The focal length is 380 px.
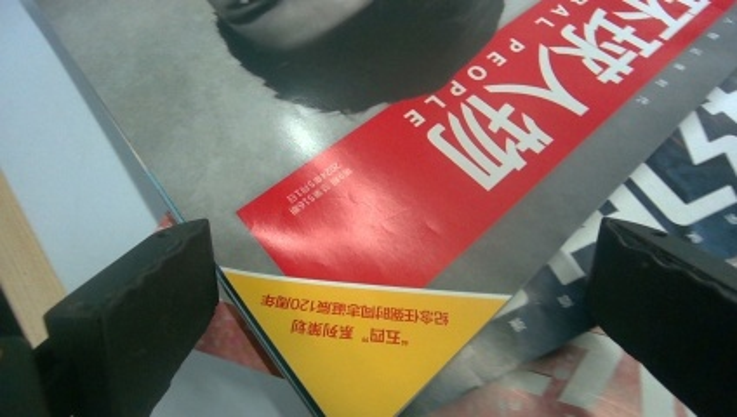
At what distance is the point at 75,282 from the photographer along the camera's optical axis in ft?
0.425

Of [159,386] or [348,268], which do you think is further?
[348,268]

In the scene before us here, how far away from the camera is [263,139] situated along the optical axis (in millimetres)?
105

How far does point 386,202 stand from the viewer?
94 mm

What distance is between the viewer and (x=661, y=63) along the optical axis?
0.414 feet

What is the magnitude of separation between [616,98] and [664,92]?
17 mm

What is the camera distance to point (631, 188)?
0.356ft

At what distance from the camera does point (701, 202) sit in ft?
0.348

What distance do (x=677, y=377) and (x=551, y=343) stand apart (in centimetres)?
2.7

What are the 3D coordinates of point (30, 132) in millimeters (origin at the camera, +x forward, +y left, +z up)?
(159, 143, 32)

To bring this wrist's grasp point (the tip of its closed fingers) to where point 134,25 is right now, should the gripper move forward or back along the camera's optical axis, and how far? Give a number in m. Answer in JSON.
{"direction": "forward", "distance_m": 0.030}

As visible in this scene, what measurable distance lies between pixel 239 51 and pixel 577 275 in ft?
0.409

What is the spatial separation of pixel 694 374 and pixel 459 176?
58 mm

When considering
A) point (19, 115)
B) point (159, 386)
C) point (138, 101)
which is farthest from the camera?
point (19, 115)

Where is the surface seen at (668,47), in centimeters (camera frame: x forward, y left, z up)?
(12.9, -10.3, 5.5)

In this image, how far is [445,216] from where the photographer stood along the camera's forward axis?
0.092m

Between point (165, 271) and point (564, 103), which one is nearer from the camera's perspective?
point (165, 271)

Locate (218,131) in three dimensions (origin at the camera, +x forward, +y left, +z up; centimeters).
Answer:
(10.8, 4.3, 2.2)

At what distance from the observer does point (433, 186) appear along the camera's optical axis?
0.313ft

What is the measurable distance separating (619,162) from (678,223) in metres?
0.022

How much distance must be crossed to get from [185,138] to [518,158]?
0.092 metres

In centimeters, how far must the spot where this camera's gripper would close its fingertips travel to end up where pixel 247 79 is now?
6.7

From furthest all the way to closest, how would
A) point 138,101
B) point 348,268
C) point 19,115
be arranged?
point 19,115 > point 138,101 > point 348,268

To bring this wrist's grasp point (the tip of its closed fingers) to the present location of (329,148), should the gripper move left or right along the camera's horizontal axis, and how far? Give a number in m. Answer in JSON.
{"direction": "left", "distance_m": 0.019}

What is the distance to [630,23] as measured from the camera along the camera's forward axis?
0.134 m

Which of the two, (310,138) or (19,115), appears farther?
(19,115)

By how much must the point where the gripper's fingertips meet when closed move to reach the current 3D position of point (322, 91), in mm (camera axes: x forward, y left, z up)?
(1, 22, 42)
